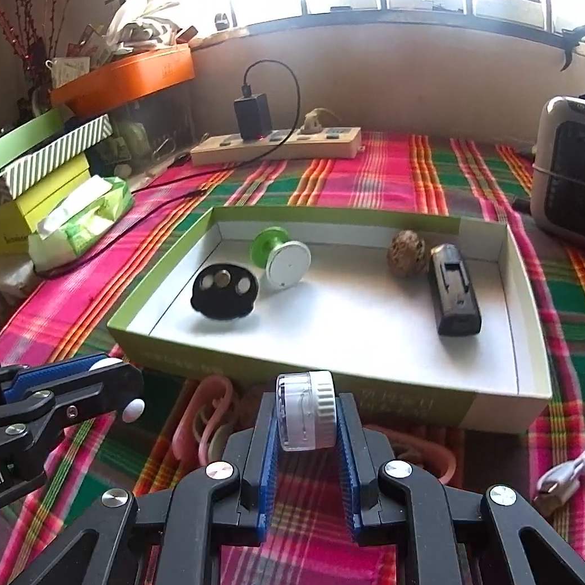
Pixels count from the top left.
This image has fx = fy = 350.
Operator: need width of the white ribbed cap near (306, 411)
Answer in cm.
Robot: I'd estimate 1.8 centimetres.
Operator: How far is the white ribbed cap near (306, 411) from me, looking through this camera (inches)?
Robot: 4.1 inches from the camera.
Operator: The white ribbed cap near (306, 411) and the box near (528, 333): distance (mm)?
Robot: Just about 134 millimetres.
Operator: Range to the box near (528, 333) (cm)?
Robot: Depth: 15.9 centimetres.
